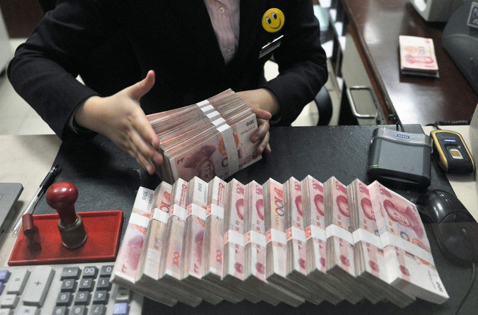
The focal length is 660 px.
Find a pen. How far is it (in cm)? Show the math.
Pixel: (37, 196)
Opposite edges: (13, 233), (57, 164)
Size in the image = √((57 − 13)² + (233 − 164)²) = 82 px
Real size ≈ 11.5 cm
Distance from the camera = focal length × real size ÷ size in the image = 660 × 11.5 ÷ 82 = 92.6 cm
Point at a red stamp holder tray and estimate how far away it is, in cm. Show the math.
Pixel: (61, 254)
Opposite edges: (12, 251), (120, 230)
Size in the image = √((120 − 12)² + (251 − 230)²) = 110 px
Real size ≈ 14.2 cm
Distance from the camera = focal length × real size ÷ size in the image = 660 × 14.2 ÷ 110 = 85.2 cm
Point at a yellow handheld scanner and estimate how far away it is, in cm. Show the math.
Pixel: (452, 152)
Opposite edges: (434, 130), (469, 173)
Size in the image = √((469 − 434)² + (173 − 130)²) = 55 px
Real size ≈ 8.1 cm
Distance from the camera = focal length × real size ÷ size in the image = 660 × 8.1 ÷ 55 = 97.2 cm
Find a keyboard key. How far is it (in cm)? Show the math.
Pixel: (38, 286)
Opposite edges: (30, 305), (46, 266)
Size in the image = √((46 − 30)² + (305 − 266)²) = 42 px
Real size ≈ 5.0 cm
Distance from the camera = focal length × real size ÷ size in the image = 660 × 5.0 ÷ 42 = 78.6 cm
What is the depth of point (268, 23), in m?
1.08
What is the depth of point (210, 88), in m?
1.17
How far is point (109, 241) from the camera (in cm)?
85.1
